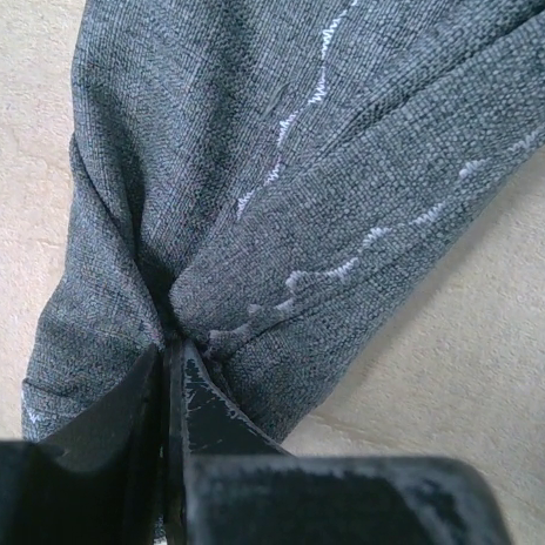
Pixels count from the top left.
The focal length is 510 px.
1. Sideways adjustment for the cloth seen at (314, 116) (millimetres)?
35 millimetres right
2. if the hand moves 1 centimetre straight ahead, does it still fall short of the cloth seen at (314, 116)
yes
